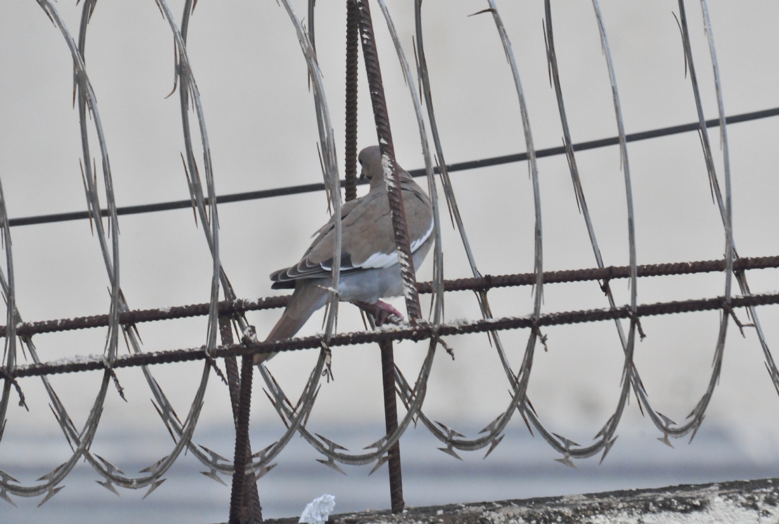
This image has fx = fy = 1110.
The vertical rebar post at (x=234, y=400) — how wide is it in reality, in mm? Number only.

13

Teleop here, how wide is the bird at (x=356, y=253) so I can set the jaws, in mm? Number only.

116

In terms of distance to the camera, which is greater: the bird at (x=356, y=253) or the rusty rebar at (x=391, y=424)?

bird

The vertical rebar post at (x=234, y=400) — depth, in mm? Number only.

1063

